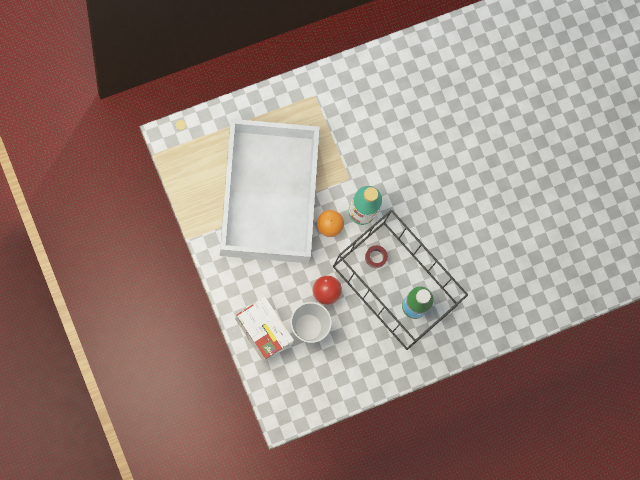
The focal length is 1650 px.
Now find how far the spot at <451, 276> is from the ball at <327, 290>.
That's roughly 1 foot.

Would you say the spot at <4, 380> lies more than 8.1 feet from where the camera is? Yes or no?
yes

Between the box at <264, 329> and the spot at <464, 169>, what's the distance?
That's roughly 2 feet.

